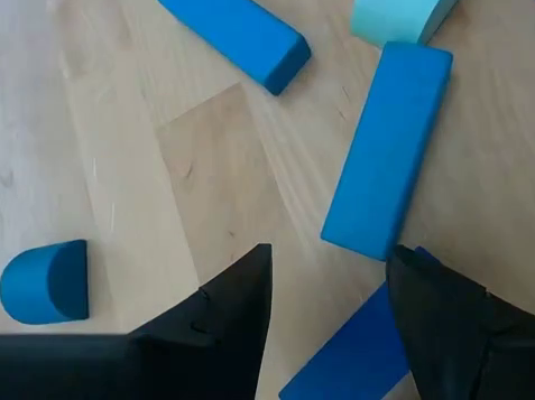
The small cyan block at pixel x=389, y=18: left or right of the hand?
Looks like right.

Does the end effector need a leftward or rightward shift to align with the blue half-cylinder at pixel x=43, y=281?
Looks like left.

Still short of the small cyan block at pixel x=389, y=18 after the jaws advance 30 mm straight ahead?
yes

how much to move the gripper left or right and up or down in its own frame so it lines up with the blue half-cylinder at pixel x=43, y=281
It's 12.2 cm left and 3.1 cm down in the gripper's frame.

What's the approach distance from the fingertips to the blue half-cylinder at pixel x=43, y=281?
Still 3.8 cm.

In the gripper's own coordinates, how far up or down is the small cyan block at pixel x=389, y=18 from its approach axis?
The gripper's vertical error to the small cyan block at pixel x=389, y=18, expressed in its own frame, is 7.3 cm up.

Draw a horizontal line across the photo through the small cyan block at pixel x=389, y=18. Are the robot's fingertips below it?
Yes.

